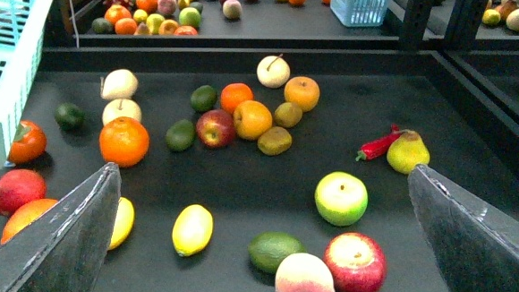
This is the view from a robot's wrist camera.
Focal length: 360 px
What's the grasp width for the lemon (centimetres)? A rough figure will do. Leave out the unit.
6

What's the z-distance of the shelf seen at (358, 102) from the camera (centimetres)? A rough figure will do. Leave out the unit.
90

